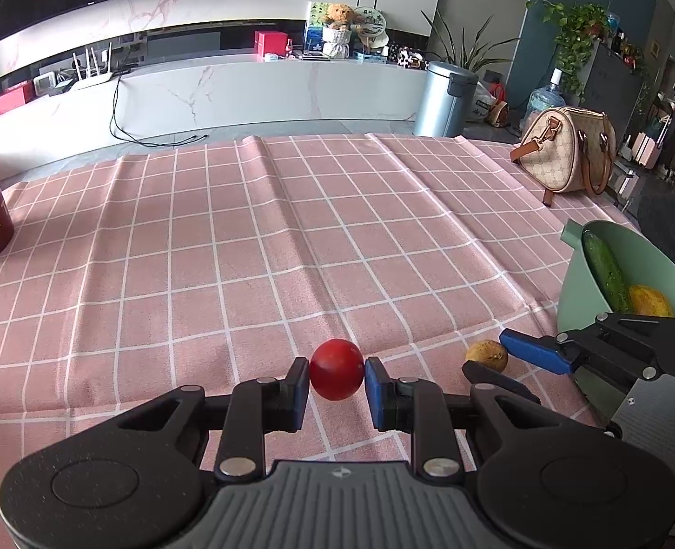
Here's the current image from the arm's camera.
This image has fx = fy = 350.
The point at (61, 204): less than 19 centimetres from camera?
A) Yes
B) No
B
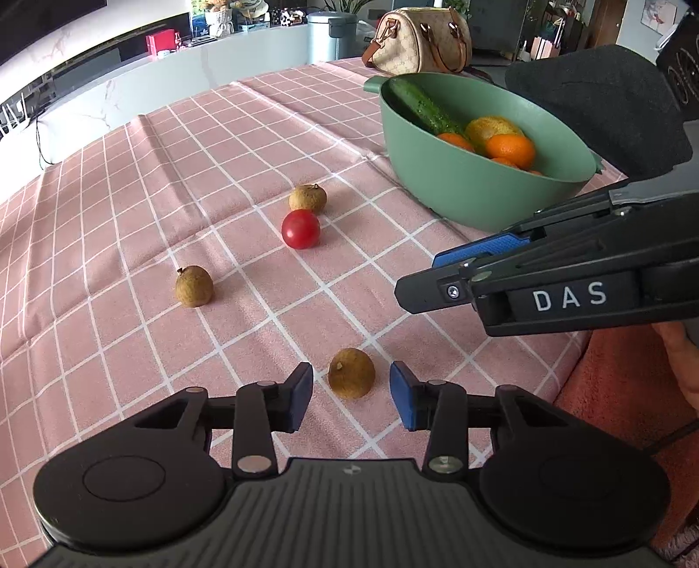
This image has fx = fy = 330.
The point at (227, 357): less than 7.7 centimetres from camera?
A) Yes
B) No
B
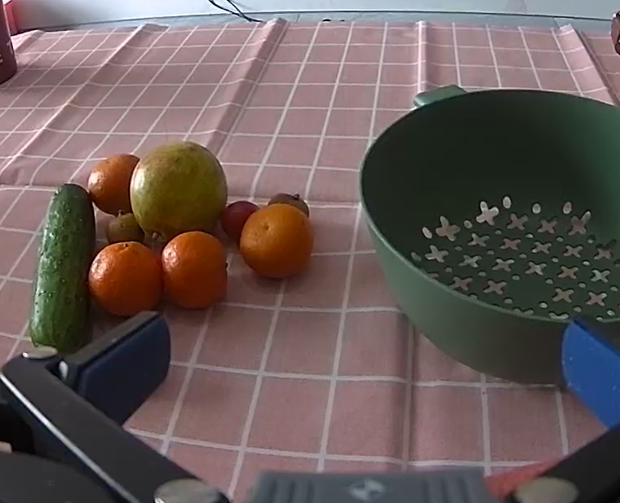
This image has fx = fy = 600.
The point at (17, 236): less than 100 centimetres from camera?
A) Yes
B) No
A
